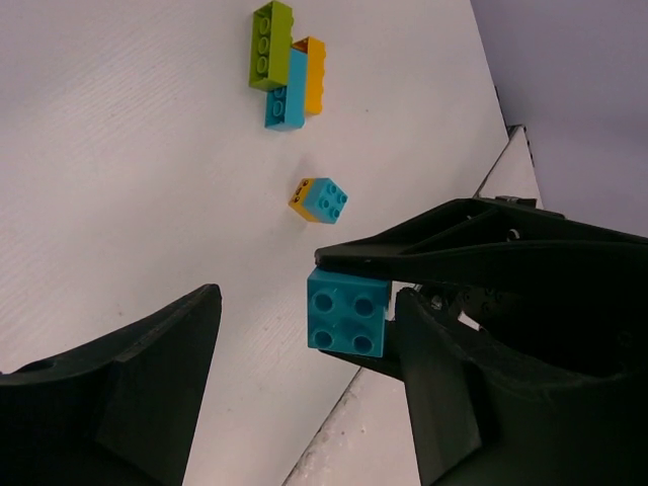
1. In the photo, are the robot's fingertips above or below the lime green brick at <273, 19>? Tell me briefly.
In the photo, the robot's fingertips are below the lime green brick at <273, 19>.
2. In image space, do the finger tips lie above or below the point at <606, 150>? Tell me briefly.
In the picture, the finger tips are below the point at <606, 150>.
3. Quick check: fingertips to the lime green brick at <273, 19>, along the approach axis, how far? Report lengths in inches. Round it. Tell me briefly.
10 inches ahead.
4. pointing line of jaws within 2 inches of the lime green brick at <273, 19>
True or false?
True.
